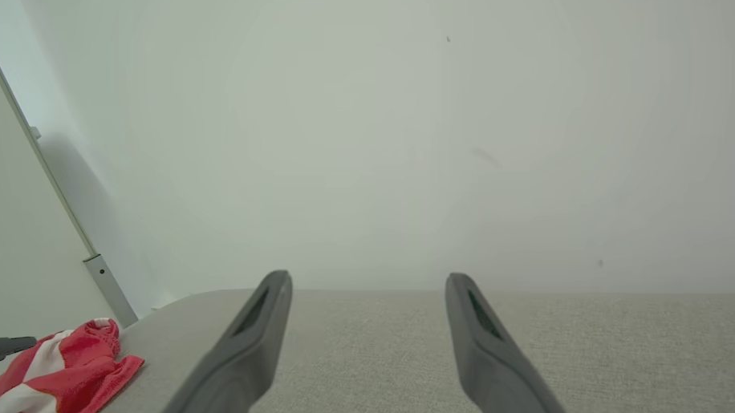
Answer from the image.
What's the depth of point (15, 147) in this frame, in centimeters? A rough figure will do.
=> I'd estimate 87 cm.
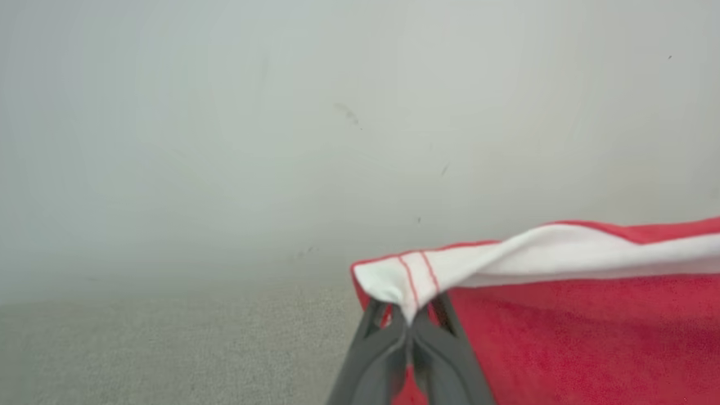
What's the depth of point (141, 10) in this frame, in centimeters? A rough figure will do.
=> I'd estimate 42 cm.
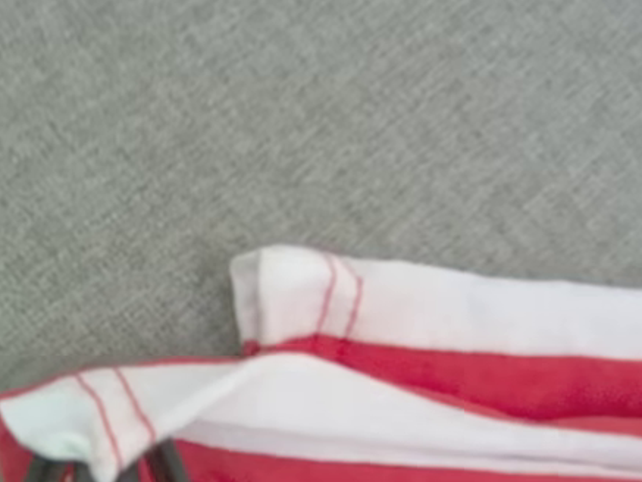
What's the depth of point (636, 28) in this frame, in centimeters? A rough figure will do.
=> I'd estimate 19 cm.
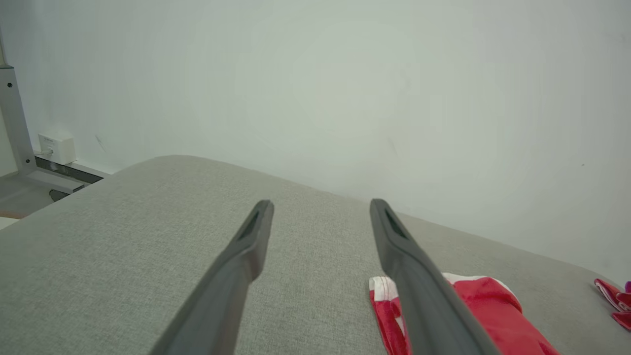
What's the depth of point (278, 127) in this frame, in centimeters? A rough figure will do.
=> I'd estimate 67 cm.
